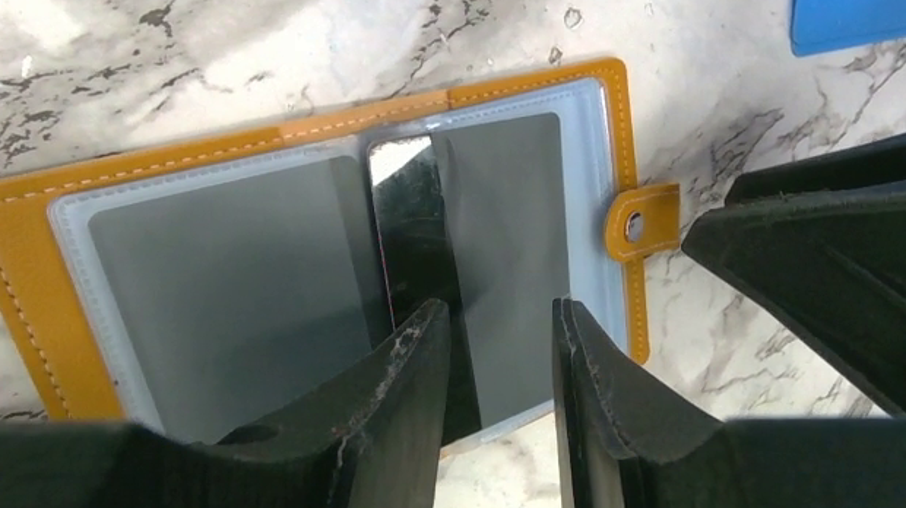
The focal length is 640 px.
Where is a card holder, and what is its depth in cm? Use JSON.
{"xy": [181, 266], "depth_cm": 13.5}
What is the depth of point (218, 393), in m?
0.14
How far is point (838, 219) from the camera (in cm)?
15.3
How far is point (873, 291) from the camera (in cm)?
15.2
